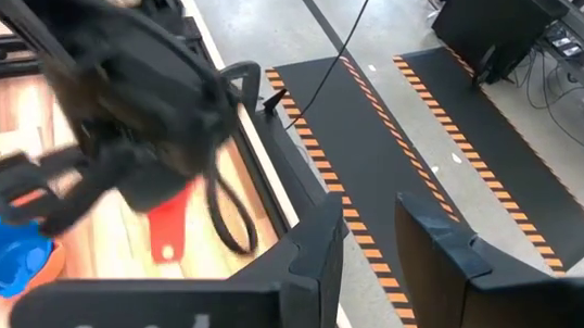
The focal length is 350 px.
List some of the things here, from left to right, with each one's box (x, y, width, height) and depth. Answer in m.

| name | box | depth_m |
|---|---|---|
| orange bowl | [12, 240, 54, 61] | 0.398 |
| black floor mat | [268, 59, 196, 234] | 1.728 |

